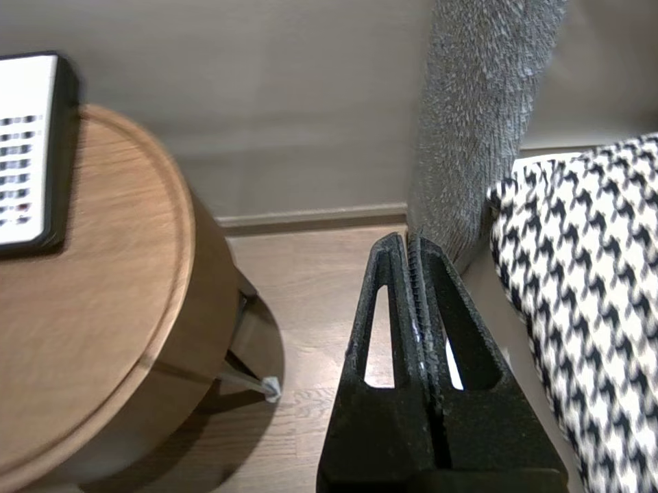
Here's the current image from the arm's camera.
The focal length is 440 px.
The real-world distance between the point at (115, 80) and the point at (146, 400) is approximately 16 in.
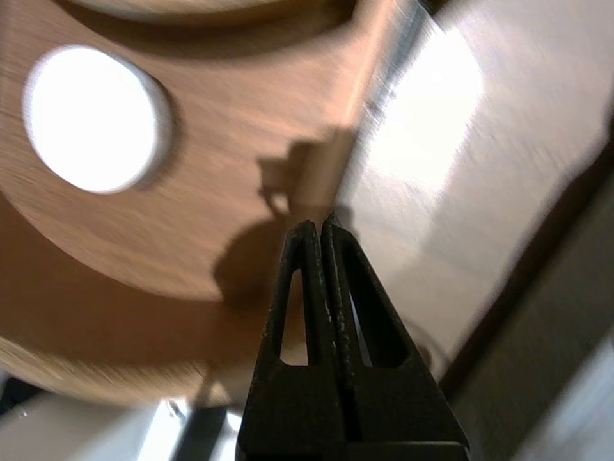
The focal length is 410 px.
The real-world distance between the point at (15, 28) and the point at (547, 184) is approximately 31 in.
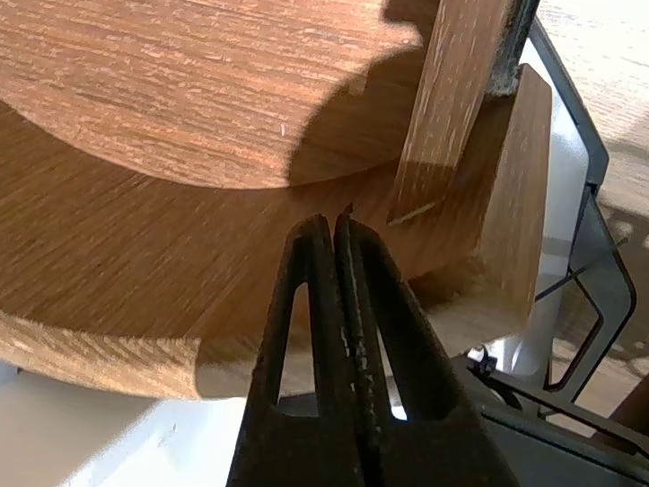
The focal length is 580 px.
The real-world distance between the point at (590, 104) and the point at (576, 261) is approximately 10 in.
